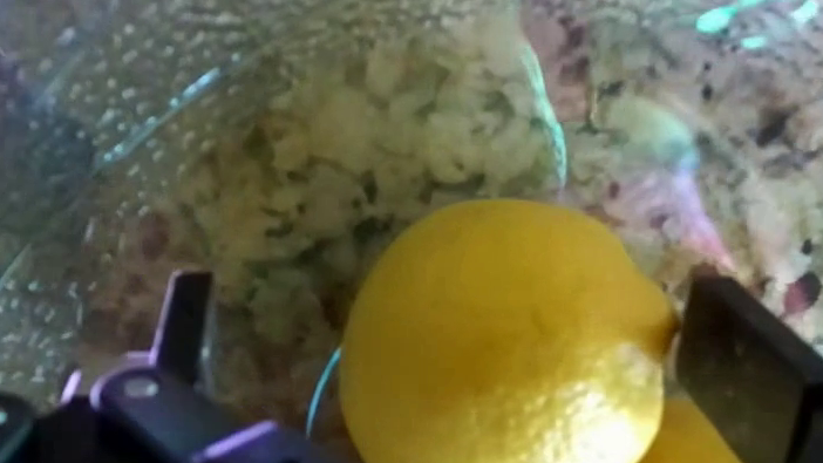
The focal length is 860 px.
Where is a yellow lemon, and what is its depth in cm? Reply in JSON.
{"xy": [514, 324], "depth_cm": 14.6}
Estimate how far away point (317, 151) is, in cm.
19.8
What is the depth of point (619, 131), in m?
0.20
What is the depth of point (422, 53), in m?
0.20
